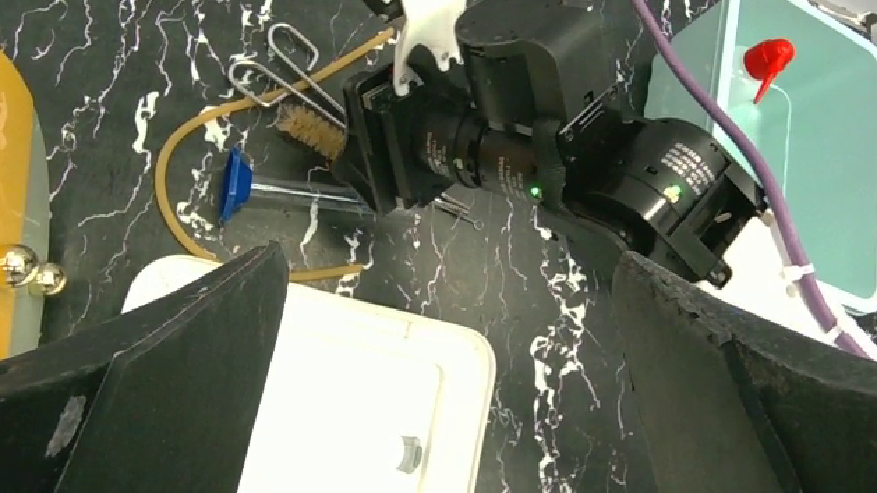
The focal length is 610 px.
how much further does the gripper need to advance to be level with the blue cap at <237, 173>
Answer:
8.5 in
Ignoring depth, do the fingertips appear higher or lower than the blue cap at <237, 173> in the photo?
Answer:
lower
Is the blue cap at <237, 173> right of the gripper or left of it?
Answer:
left
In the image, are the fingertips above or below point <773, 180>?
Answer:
below
